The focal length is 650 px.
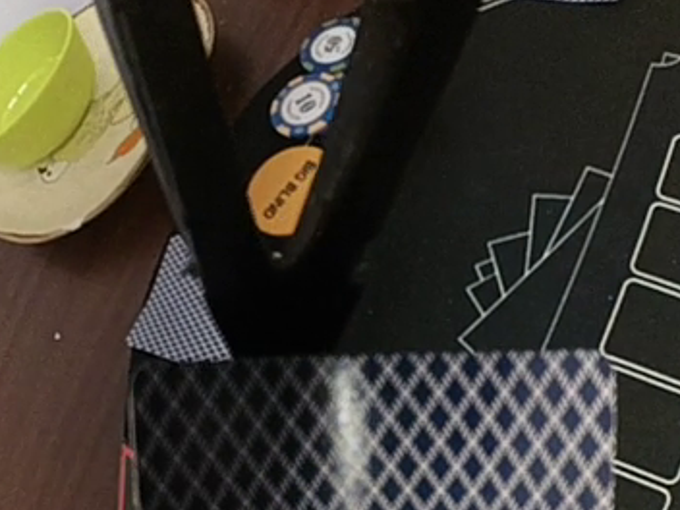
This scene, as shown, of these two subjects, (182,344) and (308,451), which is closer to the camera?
(308,451)

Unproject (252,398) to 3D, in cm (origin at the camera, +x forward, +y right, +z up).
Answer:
(6.9, -1.0, -1.6)

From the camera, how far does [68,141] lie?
395 mm

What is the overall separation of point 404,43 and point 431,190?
0.636ft

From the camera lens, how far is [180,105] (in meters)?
0.079

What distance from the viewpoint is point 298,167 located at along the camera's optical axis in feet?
1.030

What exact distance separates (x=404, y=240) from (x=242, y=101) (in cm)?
14.2

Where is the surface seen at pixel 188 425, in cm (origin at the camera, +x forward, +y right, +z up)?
(6.9, -1.7, -1.9)

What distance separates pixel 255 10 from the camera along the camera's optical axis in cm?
39.4

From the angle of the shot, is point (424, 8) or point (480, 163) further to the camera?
point (480, 163)

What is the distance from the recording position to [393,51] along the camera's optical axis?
9.4 centimetres

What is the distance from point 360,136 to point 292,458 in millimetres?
49

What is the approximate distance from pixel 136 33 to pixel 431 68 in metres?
0.045

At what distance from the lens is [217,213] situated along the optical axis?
3.37 inches

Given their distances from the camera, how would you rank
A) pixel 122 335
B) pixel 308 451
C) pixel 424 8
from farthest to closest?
pixel 122 335
pixel 424 8
pixel 308 451

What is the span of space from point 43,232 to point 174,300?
0.323 ft

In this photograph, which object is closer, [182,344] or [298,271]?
[298,271]

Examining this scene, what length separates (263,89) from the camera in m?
0.352

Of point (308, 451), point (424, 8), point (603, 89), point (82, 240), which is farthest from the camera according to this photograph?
point (82, 240)

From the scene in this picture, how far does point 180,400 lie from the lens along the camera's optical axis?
6.9 cm

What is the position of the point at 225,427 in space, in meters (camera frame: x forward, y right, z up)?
(0.069, -0.013, -0.019)

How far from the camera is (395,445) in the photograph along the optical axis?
67 millimetres
